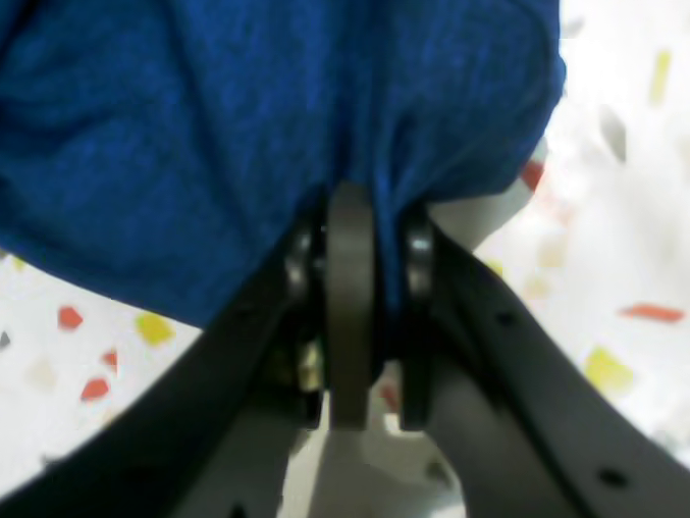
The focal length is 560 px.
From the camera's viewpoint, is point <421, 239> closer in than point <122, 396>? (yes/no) Yes
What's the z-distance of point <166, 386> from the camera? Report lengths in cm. 7.2 cm
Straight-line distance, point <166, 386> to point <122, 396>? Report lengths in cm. 11.3 cm
